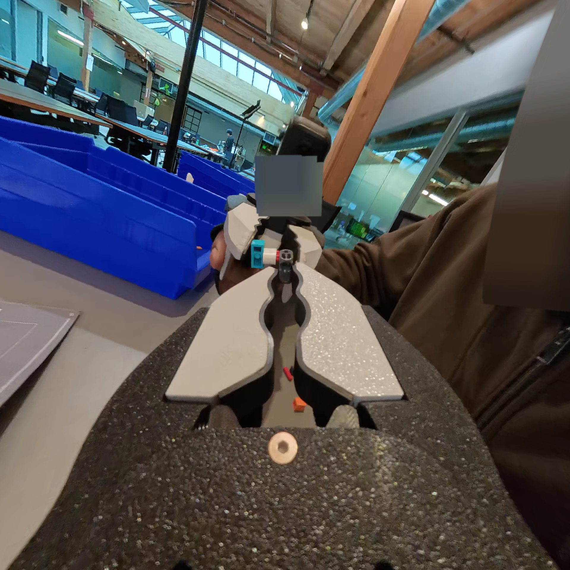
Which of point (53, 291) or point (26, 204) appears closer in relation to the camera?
point (53, 291)

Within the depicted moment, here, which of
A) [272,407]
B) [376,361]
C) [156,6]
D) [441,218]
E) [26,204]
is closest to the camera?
[376,361]

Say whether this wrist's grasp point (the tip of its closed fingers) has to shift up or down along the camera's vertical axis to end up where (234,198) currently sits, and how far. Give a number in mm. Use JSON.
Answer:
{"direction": "up", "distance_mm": 72}

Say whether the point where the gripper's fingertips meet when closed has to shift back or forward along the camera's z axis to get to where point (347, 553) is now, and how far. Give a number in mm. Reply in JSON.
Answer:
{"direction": "back", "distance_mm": 107}

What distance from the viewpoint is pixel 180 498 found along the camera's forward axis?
0.04 meters

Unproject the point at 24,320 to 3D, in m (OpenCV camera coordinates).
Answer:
(-0.201, 0.027, 0.184)

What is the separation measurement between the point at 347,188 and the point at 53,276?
5067 mm

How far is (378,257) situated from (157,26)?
293.00 inches

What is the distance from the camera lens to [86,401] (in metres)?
0.16

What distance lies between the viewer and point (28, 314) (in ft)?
0.62

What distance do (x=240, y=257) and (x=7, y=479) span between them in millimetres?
158

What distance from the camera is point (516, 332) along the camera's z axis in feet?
0.79

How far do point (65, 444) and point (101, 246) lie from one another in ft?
0.65

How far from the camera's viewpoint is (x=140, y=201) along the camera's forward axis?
0.23 meters

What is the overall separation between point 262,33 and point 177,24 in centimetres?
188.5

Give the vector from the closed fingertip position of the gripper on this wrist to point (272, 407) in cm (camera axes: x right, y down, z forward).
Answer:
(-1.0, 11.9, 7.0)

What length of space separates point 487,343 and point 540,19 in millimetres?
3469

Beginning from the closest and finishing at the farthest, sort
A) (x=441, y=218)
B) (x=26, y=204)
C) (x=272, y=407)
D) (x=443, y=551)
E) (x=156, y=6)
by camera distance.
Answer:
(x=443, y=551), (x=272, y=407), (x=26, y=204), (x=441, y=218), (x=156, y=6)

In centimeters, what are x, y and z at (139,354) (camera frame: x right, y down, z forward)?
(-12.4, 5.9, 20.4)

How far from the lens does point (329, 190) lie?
167.2cm

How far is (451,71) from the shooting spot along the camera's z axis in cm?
282.6

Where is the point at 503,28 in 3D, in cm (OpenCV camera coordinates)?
(212.2, -249.0, 231.7)

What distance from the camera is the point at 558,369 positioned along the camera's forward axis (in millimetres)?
197

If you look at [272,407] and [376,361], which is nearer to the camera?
[376,361]

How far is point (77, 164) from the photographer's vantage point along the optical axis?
0.39 metres

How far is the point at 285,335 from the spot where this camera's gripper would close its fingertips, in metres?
0.19

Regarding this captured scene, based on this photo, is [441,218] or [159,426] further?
[441,218]
